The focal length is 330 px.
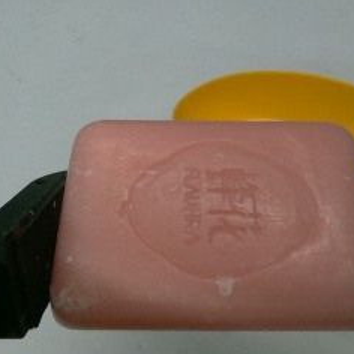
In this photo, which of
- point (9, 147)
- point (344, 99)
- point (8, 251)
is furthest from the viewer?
point (9, 147)

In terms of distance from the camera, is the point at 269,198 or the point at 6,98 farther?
the point at 6,98

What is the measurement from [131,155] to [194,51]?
0.761 ft

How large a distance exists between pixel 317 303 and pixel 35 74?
319mm

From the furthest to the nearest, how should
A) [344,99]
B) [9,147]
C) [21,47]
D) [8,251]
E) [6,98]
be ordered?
[21,47] > [6,98] > [9,147] > [344,99] > [8,251]

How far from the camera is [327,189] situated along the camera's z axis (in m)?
0.076

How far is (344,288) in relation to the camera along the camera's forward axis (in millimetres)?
67

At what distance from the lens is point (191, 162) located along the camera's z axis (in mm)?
78

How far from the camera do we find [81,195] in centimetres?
7.6

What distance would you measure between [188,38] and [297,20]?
9.6 centimetres

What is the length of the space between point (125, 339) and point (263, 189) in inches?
6.22

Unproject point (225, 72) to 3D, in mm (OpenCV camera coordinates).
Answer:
(40, -86, 269)

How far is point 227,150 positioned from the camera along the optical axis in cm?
7.9

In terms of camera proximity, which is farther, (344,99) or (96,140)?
(344,99)

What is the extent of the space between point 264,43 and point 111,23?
0.499 ft

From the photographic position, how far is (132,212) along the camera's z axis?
7.4cm

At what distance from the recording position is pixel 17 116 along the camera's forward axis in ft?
0.955

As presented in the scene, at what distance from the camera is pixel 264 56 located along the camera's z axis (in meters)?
0.269

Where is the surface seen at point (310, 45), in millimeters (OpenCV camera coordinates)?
(110, -108, 265)

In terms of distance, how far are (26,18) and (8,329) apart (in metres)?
0.372

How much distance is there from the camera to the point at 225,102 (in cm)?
19.9

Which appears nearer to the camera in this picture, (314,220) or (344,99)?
(314,220)

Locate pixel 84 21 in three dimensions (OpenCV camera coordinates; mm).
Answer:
(-94, -158, 332)
